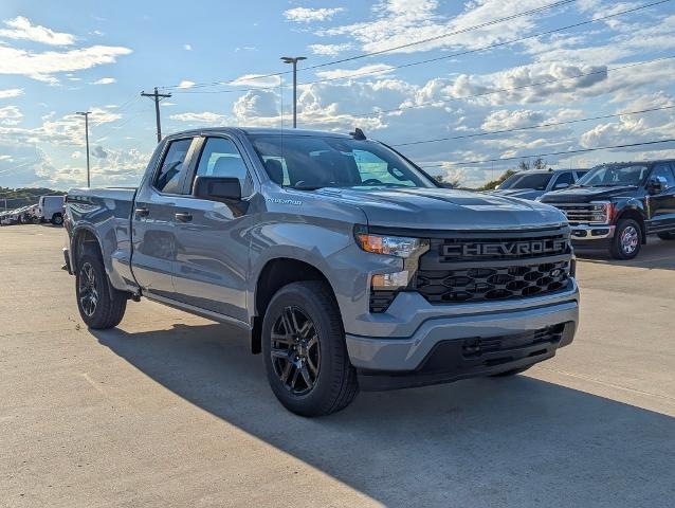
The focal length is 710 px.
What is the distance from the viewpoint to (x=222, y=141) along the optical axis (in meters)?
5.62

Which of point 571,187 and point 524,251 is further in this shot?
point 571,187

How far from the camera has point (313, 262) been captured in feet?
14.1

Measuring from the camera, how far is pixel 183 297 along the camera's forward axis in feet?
18.9

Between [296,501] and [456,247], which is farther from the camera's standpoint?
[456,247]

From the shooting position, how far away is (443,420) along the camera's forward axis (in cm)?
450

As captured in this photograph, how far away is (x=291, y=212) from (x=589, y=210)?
419 inches

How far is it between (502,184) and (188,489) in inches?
658

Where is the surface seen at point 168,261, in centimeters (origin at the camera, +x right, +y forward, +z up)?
(-139, 585, -7)

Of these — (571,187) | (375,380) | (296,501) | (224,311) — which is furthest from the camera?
(571,187)

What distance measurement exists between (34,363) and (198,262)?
1.77m

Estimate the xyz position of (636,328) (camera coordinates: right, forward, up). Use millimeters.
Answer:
(3094, 7332, -772)

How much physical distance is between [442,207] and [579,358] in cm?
266

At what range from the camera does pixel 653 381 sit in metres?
5.38

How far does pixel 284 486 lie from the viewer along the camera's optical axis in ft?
11.5

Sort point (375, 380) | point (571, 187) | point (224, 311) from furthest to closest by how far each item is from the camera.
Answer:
point (571, 187), point (224, 311), point (375, 380)

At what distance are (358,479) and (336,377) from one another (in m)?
0.76

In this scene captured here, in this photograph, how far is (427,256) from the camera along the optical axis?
13.1 feet

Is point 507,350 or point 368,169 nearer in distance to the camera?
point 507,350

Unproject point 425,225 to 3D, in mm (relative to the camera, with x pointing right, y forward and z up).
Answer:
(502, 4027, 159)

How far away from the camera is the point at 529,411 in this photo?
470 centimetres

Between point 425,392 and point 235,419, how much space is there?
1.43 meters

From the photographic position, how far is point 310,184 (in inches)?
198
